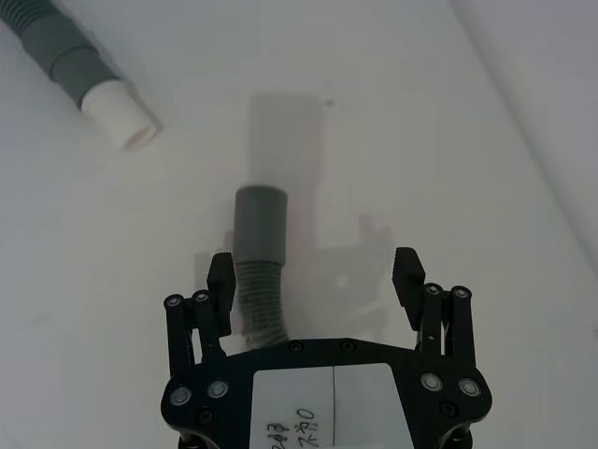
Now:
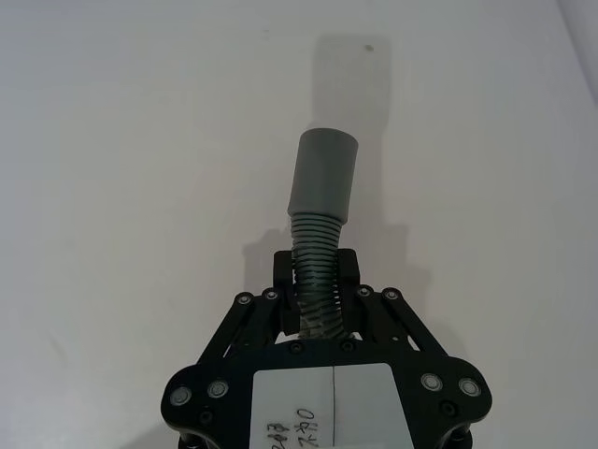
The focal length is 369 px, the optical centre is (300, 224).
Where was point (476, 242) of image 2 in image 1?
hidden
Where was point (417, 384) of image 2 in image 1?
on the gripper
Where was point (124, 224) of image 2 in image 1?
[99, 301]
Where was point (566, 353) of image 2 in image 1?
[524, 388]
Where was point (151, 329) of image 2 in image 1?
[131, 416]
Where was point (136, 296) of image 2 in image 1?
[113, 380]
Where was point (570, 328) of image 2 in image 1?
[524, 365]
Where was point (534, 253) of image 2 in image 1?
[486, 299]
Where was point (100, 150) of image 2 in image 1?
[72, 224]
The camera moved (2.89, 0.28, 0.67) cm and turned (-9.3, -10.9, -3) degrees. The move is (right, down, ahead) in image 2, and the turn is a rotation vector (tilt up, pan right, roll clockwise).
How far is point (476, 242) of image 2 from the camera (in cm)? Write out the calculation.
In image 1: hidden, so can't triangulate
Depth: about 21.5 cm
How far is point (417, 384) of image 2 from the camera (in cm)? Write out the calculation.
In image 1: it moves with the camera, so can't triangulate
Depth: about 10.6 cm
